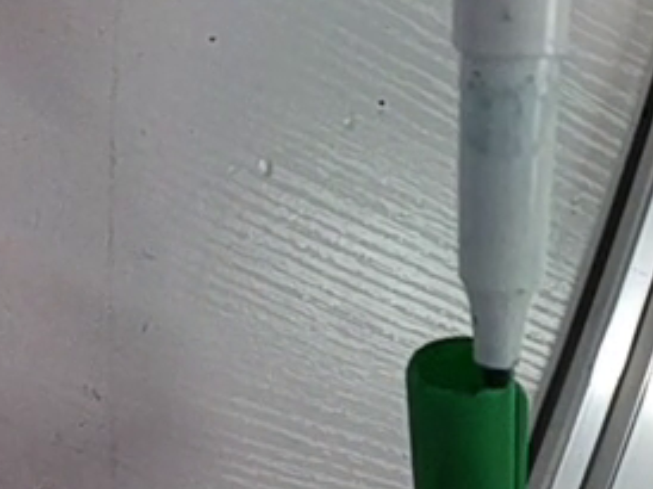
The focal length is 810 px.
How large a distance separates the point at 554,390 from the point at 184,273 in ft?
0.337

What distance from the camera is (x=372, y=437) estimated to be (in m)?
0.202

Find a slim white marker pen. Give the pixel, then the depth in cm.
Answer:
(508,41), 6.0 cm

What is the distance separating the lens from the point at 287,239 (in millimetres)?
198

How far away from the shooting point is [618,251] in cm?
21.6

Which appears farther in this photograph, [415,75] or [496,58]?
[415,75]

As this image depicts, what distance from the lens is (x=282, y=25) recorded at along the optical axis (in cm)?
19.8

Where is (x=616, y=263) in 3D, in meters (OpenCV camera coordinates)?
(0.080, 0.006, 0.215)

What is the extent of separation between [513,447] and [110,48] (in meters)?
0.145

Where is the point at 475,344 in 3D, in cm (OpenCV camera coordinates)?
(1.4, 0.9, 7.5)

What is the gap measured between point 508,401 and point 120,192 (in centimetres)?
13.2

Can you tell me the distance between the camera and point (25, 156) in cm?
18.3

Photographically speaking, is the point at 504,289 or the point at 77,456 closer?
the point at 504,289

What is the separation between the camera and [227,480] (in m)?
0.193

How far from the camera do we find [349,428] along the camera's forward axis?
0.658ft

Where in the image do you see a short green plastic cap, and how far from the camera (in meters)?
(468,483), 0.080 meters

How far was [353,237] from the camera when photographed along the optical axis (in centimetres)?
20.2

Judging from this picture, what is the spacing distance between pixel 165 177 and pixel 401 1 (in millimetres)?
76
